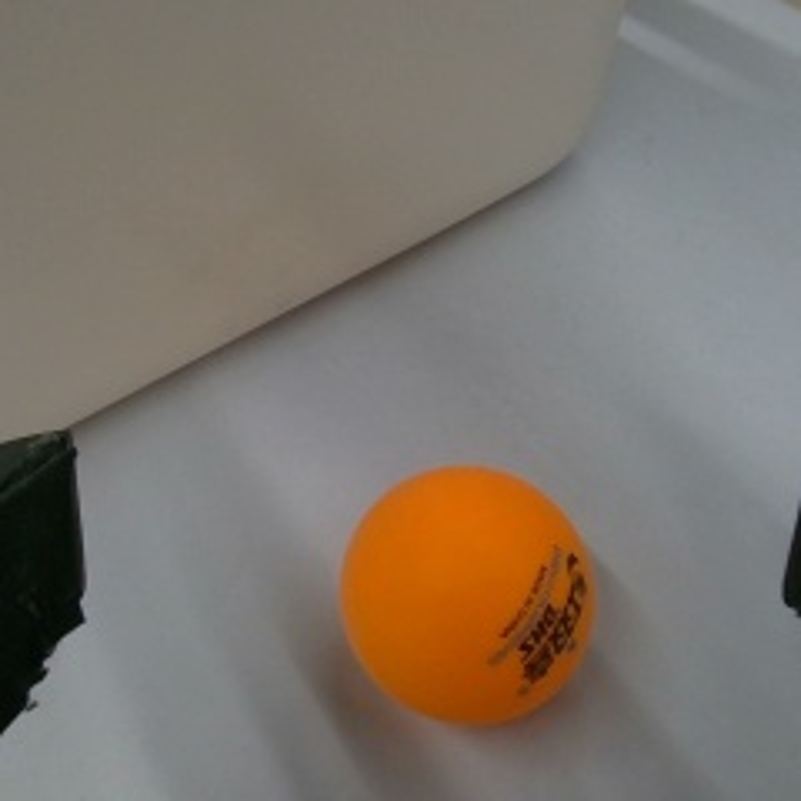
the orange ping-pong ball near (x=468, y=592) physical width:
3.8 cm
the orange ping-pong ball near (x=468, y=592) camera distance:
10.1 cm
